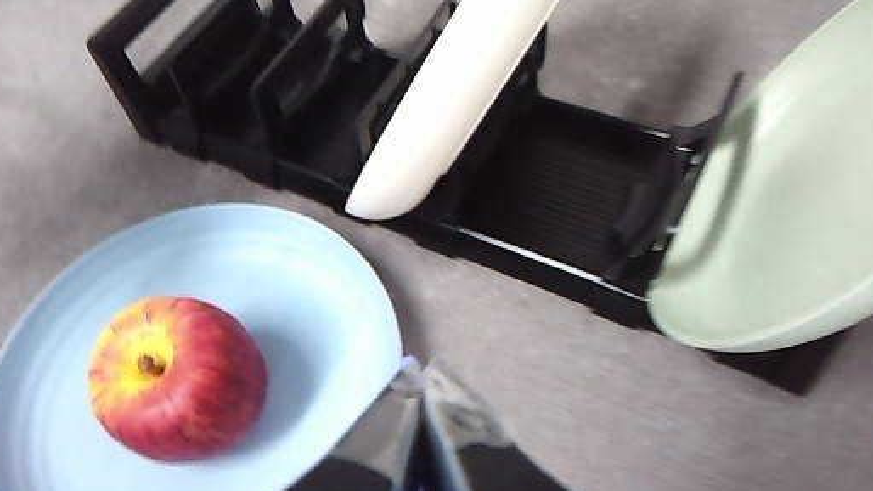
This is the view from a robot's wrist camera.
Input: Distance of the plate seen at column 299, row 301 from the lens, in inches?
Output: It's roughly 15.7 in from the lens.
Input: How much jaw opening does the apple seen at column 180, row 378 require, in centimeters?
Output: I'd estimate 7.3 cm.
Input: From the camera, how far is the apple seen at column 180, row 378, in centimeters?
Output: 30.6 cm, roughly.
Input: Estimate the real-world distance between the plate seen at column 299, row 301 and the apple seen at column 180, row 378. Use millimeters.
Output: They're about 100 mm apart.
